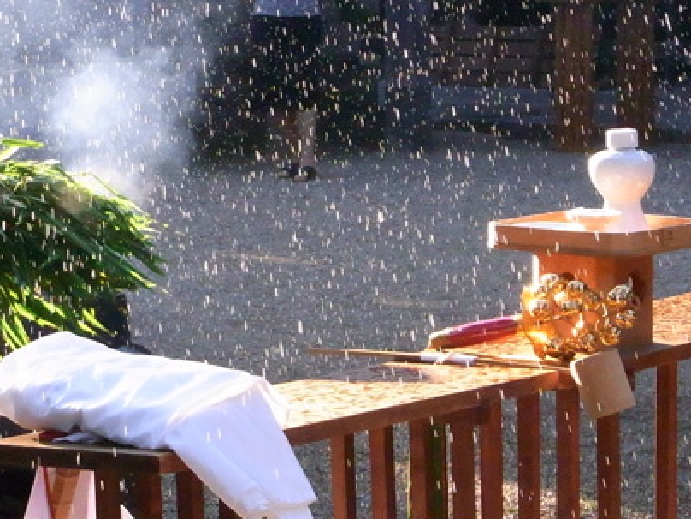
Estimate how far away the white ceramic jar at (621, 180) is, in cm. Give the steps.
Endpoints: (621, 127), (621, 232)
Physical size ≈ 17.4 cm
Size in pixels = 232 - 127 = 105 px
Focal length ≈ 1750 px
Distance from the camera = focal length * physical size / size in pixels = 1750 * 17.4 / 105 = 290.0 cm
